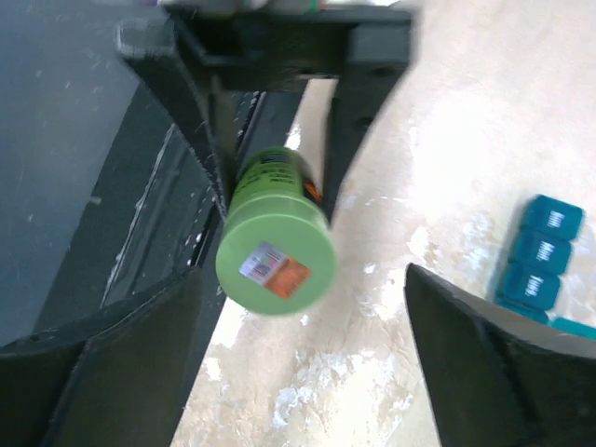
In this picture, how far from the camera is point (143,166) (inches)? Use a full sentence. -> The depth of point (143,166) is 13 in.
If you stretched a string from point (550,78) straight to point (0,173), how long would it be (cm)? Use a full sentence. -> The direct distance between point (550,78) and point (0,173) works out to 51 cm.
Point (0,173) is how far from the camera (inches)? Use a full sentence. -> The camera is separated from point (0,173) by 13 in.
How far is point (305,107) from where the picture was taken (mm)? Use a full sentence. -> From where the picture was taken, point (305,107) is about 335 mm away.
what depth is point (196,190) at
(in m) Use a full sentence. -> In camera coordinates, point (196,190) has a depth of 0.33 m.
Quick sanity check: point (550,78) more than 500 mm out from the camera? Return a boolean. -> False
